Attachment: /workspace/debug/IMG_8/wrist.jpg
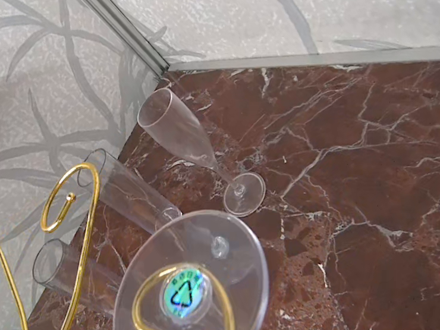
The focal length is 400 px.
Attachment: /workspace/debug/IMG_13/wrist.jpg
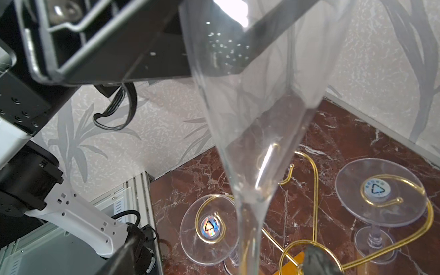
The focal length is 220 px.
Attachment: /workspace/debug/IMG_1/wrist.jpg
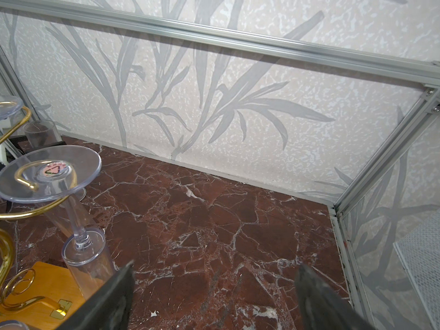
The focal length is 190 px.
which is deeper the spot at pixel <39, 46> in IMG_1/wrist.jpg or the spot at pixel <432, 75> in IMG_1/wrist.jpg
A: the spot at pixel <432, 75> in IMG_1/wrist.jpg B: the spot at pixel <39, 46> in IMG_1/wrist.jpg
B
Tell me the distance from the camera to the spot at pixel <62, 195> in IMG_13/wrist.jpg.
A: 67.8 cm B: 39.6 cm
B
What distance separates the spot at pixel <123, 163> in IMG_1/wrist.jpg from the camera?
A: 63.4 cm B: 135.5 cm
A
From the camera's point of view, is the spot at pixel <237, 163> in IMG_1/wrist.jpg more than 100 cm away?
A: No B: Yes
A
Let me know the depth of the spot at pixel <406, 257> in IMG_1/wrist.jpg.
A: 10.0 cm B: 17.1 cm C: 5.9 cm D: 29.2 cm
D
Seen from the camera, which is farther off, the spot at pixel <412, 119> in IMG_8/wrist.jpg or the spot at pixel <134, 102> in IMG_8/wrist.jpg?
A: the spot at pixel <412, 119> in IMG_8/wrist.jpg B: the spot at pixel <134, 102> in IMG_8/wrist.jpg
B
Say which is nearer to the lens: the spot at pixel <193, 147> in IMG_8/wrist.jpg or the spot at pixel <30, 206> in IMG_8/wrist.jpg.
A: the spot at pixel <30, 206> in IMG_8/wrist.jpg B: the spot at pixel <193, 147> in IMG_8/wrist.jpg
B
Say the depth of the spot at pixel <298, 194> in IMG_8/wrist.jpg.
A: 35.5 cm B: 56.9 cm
B
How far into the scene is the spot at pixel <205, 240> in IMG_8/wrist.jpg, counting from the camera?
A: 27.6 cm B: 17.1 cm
B
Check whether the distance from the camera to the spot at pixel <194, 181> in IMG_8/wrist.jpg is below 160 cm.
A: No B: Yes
B
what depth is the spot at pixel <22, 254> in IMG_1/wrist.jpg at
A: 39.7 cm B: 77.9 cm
A
